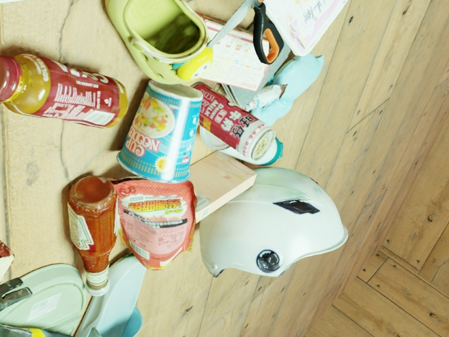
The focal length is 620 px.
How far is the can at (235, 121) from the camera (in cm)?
86.1
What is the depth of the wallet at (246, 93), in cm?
93.7
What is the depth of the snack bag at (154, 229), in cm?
87.8
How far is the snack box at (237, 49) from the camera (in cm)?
83.9
